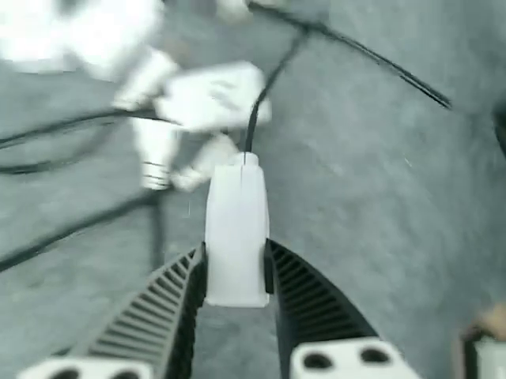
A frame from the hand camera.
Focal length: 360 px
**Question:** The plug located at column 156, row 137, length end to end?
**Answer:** 3.8 cm

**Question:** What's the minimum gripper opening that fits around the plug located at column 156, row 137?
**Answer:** 2.3 cm

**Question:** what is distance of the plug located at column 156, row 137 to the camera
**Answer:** 20.2 cm

